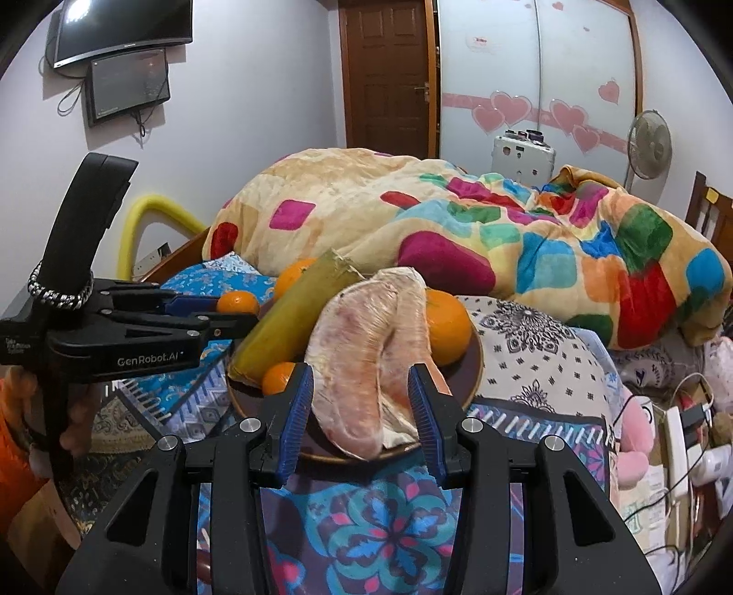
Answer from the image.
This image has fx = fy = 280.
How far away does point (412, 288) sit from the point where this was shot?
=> 177 mm
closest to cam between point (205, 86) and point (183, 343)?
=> point (183, 343)
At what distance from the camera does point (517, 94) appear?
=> 1230 mm
